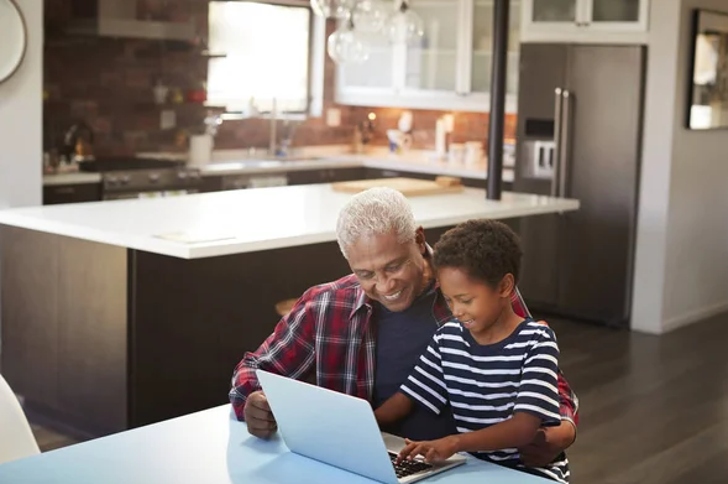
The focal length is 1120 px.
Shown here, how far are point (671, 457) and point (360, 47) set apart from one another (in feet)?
7.13

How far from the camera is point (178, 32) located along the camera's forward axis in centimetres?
718

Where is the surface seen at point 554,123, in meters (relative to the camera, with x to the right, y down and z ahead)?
(1.18, -0.74, 6.94)

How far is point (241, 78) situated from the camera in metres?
8.24

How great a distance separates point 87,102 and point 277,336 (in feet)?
15.6

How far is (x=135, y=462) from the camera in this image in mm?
2153

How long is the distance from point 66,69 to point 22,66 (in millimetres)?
1227

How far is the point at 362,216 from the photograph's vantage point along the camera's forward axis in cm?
238

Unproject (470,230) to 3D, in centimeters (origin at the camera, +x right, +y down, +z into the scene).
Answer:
(22, -2, 226)

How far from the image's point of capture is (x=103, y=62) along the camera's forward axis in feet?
23.3

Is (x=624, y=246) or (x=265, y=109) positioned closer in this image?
(x=624, y=246)

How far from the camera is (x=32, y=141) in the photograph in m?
5.76

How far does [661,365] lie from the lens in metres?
5.97

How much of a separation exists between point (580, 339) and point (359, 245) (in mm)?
4381

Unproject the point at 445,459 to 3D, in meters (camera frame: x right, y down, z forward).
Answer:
(0.16, 0.42, 2.18)

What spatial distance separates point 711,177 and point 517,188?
3.99 ft

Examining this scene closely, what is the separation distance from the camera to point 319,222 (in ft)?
15.5

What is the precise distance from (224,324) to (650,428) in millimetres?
1908

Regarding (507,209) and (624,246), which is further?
(624,246)

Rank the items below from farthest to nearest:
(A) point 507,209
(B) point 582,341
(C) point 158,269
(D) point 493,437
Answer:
1. (B) point 582,341
2. (A) point 507,209
3. (C) point 158,269
4. (D) point 493,437

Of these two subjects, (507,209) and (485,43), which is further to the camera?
(485,43)

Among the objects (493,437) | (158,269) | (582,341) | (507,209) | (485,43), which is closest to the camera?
(493,437)

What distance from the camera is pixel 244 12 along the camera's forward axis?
810 centimetres
